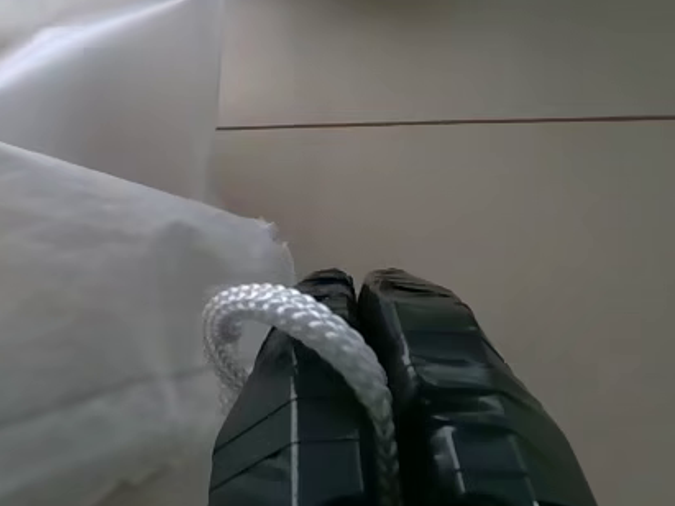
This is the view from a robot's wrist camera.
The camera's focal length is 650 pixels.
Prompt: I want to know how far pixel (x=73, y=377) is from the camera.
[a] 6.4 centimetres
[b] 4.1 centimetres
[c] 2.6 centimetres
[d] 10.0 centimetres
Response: d

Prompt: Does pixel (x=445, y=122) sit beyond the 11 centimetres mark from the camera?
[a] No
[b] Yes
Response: b

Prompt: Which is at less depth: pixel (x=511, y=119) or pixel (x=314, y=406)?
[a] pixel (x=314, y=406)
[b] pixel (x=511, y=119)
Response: a

